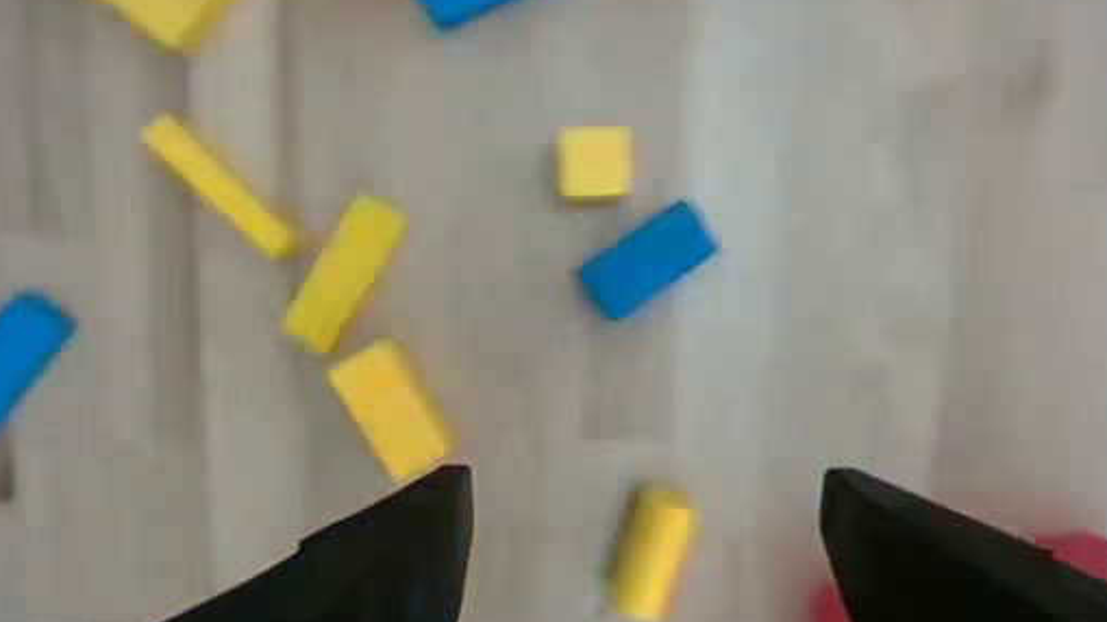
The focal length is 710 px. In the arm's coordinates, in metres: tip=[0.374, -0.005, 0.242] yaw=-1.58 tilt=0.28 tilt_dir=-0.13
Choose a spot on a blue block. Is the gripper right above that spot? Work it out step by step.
Blue block: at (1, 368)
Where the gripper would land: (587, 362)
Error right in the image ≈ -0.277 m
Error up in the image ≈ -0.003 m
Image right, in the arm's axes = (cos(yaw), sin(yaw)) = (cos(-1.58), sin(-1.58)) = (-0.009, -1.000)
Image up, in the arm's axes = (-sin(yaw), cos(yaw)) = (1.000, -0.009)
Move = error right * image right + error up * image up = -0.277 * (-0.009, -1.000) + (-0.003) * (1.000, -0.009) = (-0.001, 0.277) m
Target = tip + move = (0.374, -0.005) + (-0.001, 0.277) = (0.373, 0.272) m
Distance to move = sqrt((-0.001)^2 + 0.277^2) = 0.277 m
Lined up (within 0.02 m)? 0.277 >= 0.02, so no
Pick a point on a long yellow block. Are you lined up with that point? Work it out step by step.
Long yellow block: at (353, 259)
Where the gripper would land: (587, 362)
Error right in the image ≈ -0.111 m
Error up in the image ≈ 0.049 m
Image right, in the arm's axes = (cos(yaw), sin(yaw)) = (cos(-1.58), sin(-1.58)) = (-0.009, -1.000)
Image up, in the arm's axes = (-sin(yaw), cos(yaw)) = (1.000, -0.009)
Move = error right * image right + error up * image up = -0.111 * (-0.009, -1.000) + 0.049 * (1.000, -0.009) = (0.050, 0.111) m
Target = tip + move = (0.374, -0.005) + (0.050, 0.111) = (0.424, 0.106) m
Distance to move = sqrt(0.050^2 + 0.111^2) = 0.122 m
Lined up (within 0.02 m)? 0.122 >= 0.02, so no
